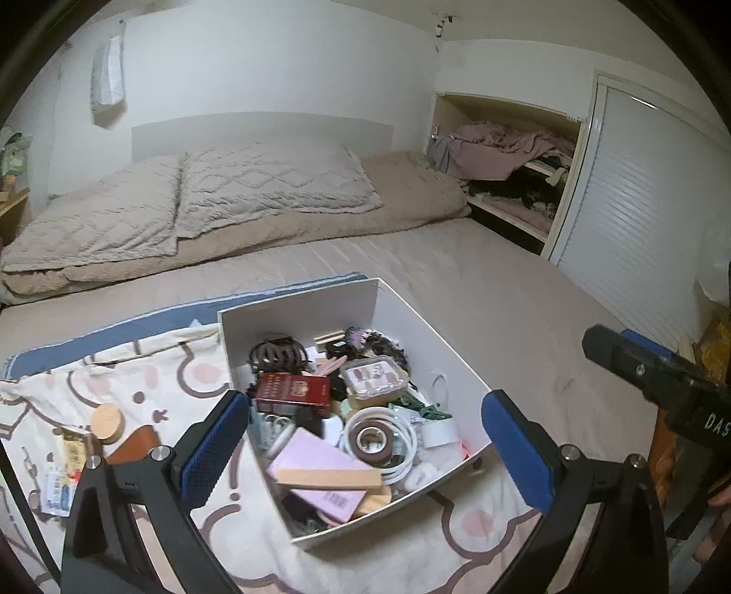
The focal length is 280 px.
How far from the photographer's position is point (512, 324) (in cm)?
61.8

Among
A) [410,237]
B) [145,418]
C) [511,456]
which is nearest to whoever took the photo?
[511,456]

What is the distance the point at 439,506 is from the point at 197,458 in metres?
0.32

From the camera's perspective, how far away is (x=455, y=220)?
44.43 inches

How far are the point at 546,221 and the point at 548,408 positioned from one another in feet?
2.66

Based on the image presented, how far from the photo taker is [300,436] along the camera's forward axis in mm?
263

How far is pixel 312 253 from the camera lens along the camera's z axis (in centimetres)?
75.8

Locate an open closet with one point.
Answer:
(512, 183)

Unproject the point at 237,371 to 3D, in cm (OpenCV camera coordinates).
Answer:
(-18.4, 8.5, 36.2)

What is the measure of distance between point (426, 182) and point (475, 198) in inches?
10.23

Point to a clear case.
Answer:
[373,377]

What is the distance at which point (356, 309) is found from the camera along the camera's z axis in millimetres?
458

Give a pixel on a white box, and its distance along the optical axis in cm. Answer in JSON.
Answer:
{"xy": [462, 379], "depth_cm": 32.6}

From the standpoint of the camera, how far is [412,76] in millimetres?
924

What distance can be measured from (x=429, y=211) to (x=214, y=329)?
0.89 meters

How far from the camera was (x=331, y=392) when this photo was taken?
347mm

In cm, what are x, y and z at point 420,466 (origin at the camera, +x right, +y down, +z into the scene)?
(5.8, 16.6, 26.4)

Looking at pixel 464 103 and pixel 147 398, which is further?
pixel 464 103

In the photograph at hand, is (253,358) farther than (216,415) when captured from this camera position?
Yes

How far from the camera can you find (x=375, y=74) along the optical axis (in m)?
0.86

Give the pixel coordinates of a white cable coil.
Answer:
(407, 439)

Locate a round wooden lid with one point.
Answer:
[108, 423]

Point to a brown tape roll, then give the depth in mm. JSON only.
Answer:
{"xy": [373, 441], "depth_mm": 275}
